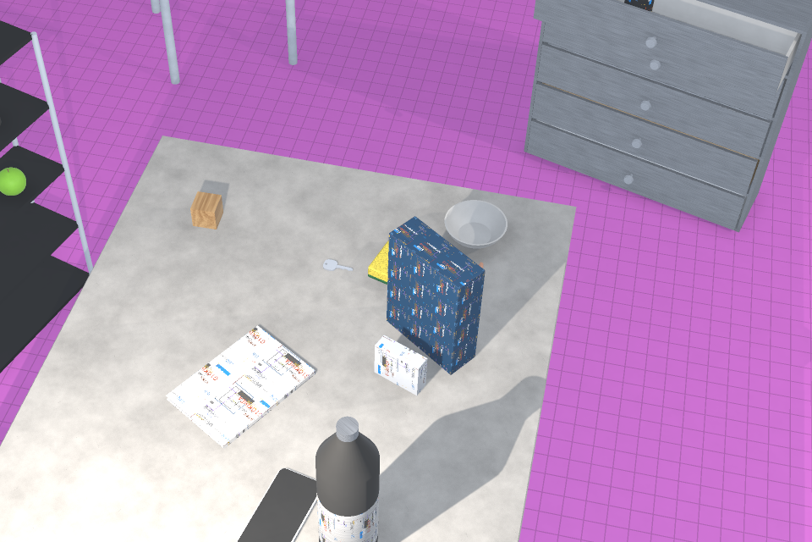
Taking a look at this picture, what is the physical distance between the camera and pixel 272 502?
6.120 feet

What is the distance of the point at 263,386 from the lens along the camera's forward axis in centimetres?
200.8

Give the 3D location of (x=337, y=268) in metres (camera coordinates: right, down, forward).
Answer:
(-0.124, -0.005, 2.199)

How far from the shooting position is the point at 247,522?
184.2 cm

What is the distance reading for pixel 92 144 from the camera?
3641 mm

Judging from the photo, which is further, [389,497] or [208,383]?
[208,383]

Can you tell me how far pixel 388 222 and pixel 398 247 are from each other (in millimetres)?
329

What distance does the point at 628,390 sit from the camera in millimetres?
3093

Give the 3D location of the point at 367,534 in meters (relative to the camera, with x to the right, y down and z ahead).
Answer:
(-0.055, 0.378, 1.745)

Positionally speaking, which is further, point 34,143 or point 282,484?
point 34,143

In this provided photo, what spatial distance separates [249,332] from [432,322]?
12.74 inches

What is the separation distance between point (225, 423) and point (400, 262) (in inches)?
15.06

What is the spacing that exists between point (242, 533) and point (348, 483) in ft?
0.934

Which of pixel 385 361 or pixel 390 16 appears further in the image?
pixel 390 16

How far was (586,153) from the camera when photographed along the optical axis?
354.5 centimetres

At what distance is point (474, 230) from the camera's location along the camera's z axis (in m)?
2.268

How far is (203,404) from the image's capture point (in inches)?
77.96

